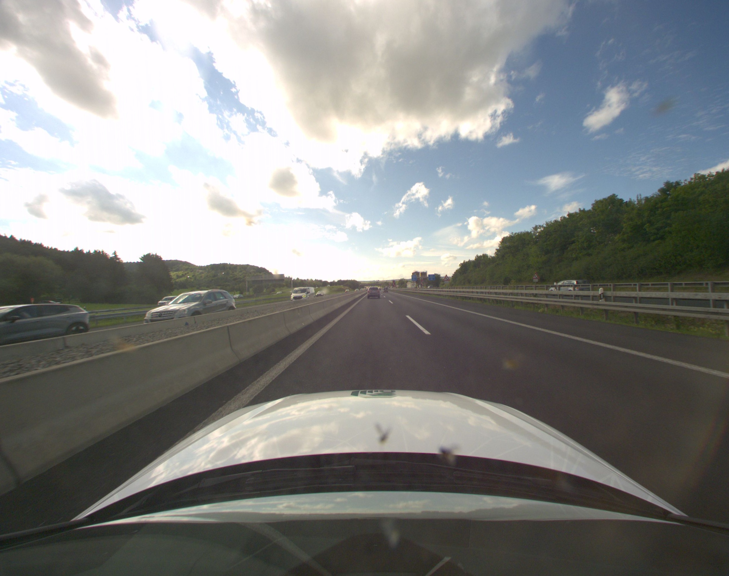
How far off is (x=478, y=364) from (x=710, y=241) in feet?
116

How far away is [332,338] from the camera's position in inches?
330

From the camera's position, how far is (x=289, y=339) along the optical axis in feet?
27.0

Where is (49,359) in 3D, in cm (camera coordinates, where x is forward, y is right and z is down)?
(383, -449, 102)

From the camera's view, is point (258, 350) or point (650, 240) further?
point (650, 240)

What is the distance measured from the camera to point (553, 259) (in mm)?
48998

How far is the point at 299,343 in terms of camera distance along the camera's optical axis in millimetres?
7628

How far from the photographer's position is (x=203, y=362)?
4.70 metres

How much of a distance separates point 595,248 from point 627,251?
5853 mm

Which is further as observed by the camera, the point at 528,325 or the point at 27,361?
the point at 528,325

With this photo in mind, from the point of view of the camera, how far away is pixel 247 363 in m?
5.66

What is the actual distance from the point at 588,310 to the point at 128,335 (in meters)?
19.6

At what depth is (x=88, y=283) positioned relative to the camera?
77.0m

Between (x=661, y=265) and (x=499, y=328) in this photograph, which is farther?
(x=661, y=265)

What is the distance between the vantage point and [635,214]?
115 ft

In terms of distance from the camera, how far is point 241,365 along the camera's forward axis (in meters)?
5.55

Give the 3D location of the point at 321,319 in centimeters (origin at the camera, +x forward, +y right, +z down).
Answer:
(1338, -236, 162)

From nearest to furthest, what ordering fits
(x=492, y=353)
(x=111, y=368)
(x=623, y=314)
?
(x=111, y=368) < (x=492, y=353) < (x=623, y=314)

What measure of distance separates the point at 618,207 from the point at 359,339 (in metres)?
49.6

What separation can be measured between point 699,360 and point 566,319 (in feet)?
21.3

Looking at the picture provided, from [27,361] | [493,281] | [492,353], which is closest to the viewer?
[27,361]

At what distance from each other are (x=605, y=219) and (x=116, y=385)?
55642 mm

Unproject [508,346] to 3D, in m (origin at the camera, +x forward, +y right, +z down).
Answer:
(6.84, 3.48, 1.48)
